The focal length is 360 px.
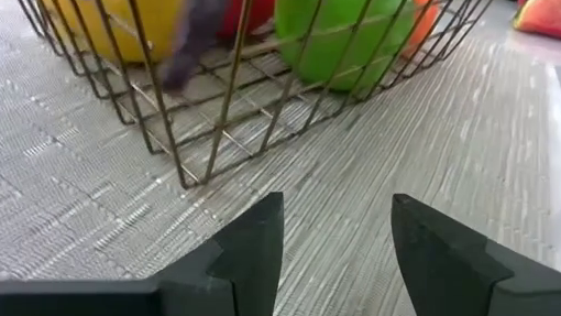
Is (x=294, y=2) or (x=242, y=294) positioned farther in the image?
(x=294, y=2)

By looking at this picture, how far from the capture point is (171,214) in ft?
0.469

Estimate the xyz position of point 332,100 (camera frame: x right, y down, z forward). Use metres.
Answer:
(0.032, -0.035, 0.213)

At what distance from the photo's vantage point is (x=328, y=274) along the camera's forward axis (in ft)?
0.426

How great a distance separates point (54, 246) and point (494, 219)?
6.97 inches

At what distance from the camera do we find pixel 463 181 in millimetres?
174

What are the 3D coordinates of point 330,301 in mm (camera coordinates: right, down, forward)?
(17, 49, 123)

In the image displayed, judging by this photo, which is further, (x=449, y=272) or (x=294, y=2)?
(x=294, y=2)

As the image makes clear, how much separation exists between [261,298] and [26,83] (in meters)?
0.185

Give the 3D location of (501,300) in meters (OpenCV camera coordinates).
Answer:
(0.035, 0.022, 0.054)

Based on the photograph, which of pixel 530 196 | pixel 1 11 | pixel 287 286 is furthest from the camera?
pixel 1 11

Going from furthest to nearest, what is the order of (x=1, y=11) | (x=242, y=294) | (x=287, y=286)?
(x=1, y=11)
(x=287, y=286)
(x=242, y=294)

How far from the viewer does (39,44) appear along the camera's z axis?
216mm

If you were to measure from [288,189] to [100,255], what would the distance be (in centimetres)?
7.4

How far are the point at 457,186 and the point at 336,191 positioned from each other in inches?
2.47

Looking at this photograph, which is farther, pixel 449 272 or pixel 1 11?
pixel 1 11

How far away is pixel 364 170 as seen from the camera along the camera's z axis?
0.172 m

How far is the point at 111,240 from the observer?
0.433 feet

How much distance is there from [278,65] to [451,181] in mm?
131

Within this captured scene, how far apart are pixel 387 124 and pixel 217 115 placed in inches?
3.78

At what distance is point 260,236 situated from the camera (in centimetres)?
7.7

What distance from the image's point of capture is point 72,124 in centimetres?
17.3

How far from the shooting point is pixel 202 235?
13.7 cm
